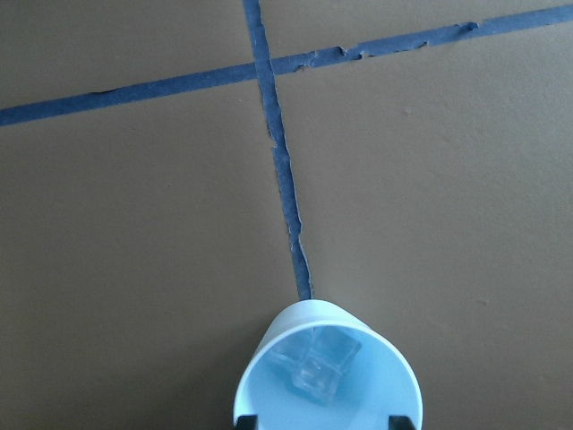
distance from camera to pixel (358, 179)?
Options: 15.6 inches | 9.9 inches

9.9 inches

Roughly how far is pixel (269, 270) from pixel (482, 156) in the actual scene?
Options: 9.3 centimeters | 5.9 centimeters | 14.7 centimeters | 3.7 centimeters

14.7 centimeters

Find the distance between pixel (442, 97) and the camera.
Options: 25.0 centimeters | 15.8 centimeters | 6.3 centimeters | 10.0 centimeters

25.0 centimeters

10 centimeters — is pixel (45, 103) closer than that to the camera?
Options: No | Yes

No

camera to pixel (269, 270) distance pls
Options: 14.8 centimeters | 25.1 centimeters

25.1 centimeters

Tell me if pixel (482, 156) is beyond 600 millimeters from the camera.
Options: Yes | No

No

